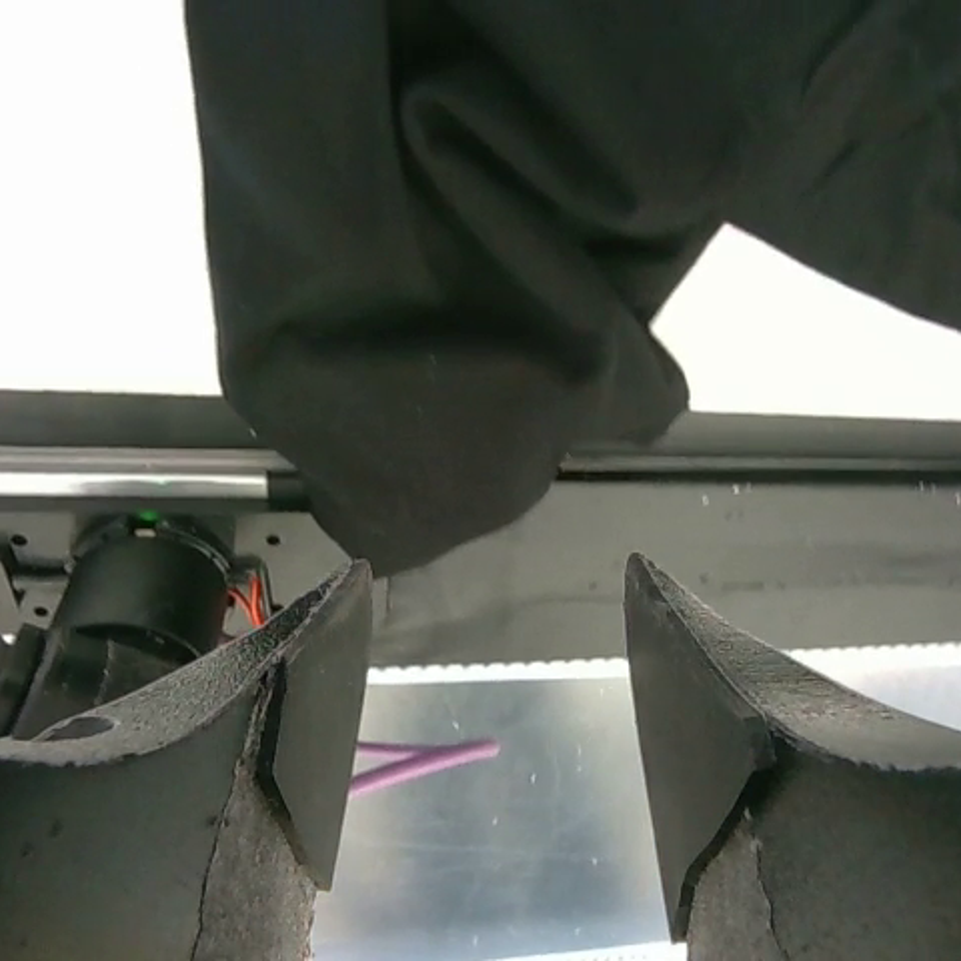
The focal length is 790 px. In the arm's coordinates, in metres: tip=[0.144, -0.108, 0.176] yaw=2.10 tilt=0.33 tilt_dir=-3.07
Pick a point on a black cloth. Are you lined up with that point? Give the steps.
Black cloth: pixel (463, 191)
Going straight down, the gripper lands at: (440, 334)
Gap right in the picture ≈ 0.008 m
Gap up in the picture ≈ 0.044 m
Picture right, in the arm's axes = (cos(yaw), sin(yaw)) = (cos(2.10), sin(2.10)) = (-0.505, 0.863)
Picture up, in the arm's axes = (-sin(yaw), cos(yaw)) = (-0.863, -0.505)
Move = gap right * picture right + gap up * picture up = 0.008 * (-0.505, 0.863) + 0.044 * (-0.863, -0.505) = (-0.042, -0.015) m
Goal = tip + move = (0.144, -0.108) + (-0.042, -0.015) = (0.102, -0.123) m
Length of the move = sqrt((-0.042)^2 + (-0.015)^2) = 0.045 m
Lined up (within 0.02 m)? 0.045 >= 0.02, so no
